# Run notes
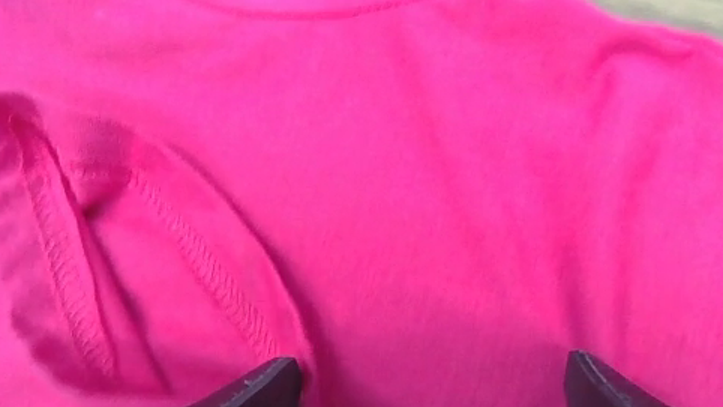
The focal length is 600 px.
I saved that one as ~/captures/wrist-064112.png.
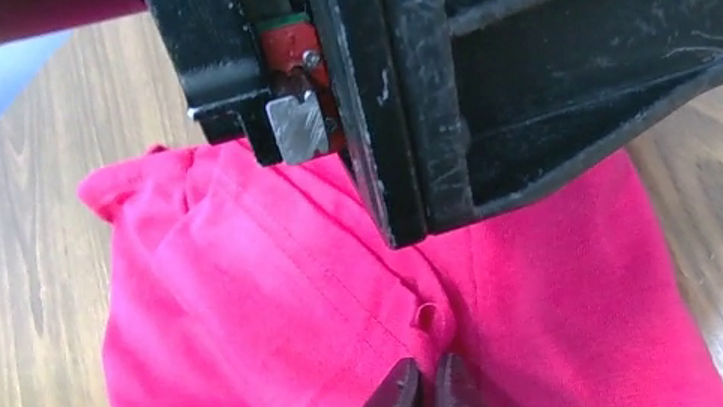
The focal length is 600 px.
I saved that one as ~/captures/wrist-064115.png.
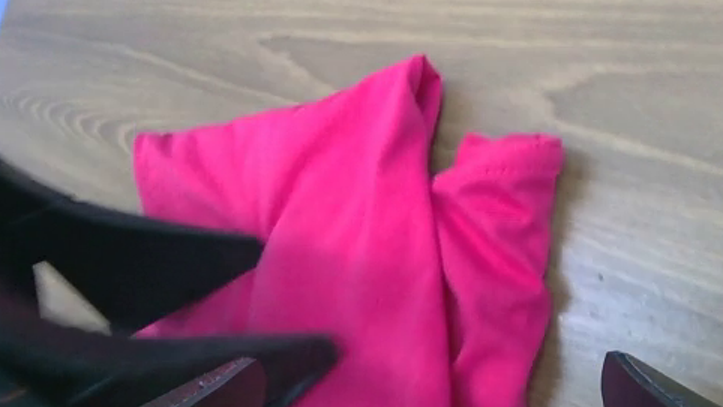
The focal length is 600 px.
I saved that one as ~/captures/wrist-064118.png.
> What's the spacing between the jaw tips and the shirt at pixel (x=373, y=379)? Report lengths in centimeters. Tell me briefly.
Something like 7.8 cm.
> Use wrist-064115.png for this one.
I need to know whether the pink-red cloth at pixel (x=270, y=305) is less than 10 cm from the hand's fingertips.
yes
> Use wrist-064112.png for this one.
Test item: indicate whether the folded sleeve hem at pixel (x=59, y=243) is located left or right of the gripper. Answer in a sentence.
For the folded sleeve hem at pixel (x=59, y=243), it's left.
